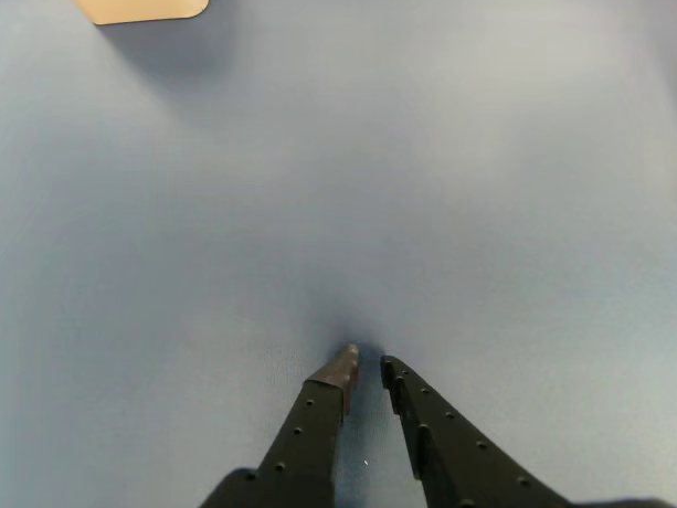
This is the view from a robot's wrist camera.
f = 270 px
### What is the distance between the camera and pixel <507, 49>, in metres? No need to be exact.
0.16 metres

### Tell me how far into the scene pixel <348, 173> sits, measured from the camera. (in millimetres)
142 millimetres

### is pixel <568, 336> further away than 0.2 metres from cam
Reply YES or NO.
NO

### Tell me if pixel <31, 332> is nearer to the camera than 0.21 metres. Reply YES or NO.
YES

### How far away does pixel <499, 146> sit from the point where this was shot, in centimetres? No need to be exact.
14 centimetres

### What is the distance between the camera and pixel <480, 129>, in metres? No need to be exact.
0.15 metres

